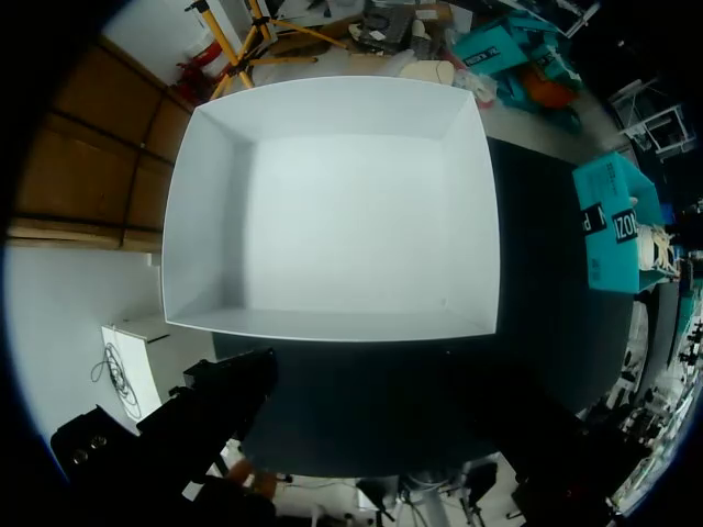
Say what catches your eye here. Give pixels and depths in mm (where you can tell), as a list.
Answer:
- white box (331, 220): 342 mm
- teal shoebox (609, 232)

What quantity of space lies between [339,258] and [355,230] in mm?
48

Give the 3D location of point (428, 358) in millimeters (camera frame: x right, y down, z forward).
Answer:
(113, 142, 345)

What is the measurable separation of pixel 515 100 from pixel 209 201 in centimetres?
181.6

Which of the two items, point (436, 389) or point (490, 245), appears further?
point (436, 389)

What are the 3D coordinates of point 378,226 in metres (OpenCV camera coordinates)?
(0.029, -0.066, 0.342)

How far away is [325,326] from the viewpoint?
25.8 centimetres

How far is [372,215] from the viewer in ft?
1.121

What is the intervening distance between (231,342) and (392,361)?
0.274 meters

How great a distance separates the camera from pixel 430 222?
0.342 m

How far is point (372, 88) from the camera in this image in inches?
8.67

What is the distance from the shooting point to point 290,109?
0.259 meters

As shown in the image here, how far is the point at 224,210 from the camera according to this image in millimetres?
337

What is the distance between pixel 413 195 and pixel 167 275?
36.3 cm

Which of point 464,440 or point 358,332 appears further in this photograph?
point 464,440

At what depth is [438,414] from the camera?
13.63 inches

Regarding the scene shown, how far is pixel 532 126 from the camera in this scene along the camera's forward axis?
1076 mm
